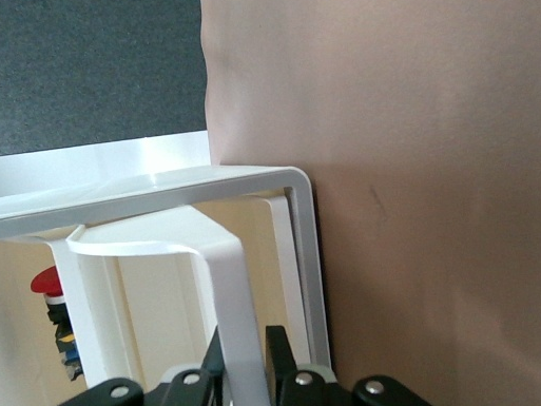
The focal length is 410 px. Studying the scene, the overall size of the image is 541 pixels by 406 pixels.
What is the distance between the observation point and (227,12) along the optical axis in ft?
1.406

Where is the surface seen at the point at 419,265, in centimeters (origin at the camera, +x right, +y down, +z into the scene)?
(6.4, 2.7, 17.3)

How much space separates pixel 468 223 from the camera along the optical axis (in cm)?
14.0

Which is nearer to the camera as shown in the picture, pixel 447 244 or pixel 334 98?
pixel 447 244

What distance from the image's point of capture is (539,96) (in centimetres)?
10.6

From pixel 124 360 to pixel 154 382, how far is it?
2.92 inches

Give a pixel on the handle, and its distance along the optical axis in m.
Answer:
(227, 309), 0.139 m

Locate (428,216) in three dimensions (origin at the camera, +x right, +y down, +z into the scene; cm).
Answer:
(6.3, 0.5, 16.1)

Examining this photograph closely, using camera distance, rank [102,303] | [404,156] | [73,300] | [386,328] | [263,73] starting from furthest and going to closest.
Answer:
[263,73], [102,303], [73,300], [386,328], [404,156]

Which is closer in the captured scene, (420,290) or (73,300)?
(420,290)

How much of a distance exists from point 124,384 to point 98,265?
0.177 meters

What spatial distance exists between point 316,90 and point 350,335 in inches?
6.06

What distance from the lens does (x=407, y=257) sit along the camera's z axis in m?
0.180

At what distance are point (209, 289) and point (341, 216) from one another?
0.118 metres

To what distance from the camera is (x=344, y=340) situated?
10.53 inches

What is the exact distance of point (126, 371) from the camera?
0.960 ft

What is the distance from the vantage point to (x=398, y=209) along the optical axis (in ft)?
0.595

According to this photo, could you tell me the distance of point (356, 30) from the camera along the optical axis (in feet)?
0.622
